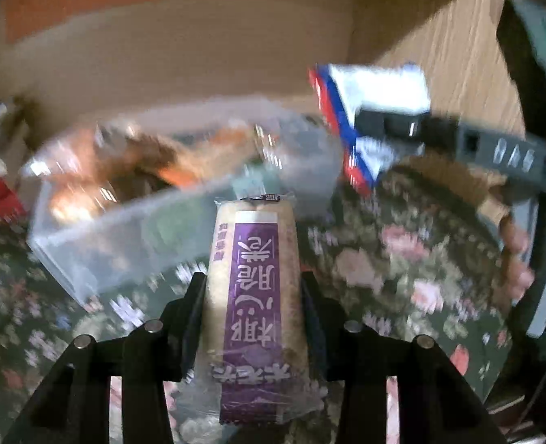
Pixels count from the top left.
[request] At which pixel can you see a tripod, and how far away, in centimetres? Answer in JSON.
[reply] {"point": null, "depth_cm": null}
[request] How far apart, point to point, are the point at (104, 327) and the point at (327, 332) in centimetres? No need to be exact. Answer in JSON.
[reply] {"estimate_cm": 15}
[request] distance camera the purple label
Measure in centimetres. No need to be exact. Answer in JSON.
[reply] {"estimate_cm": 10}
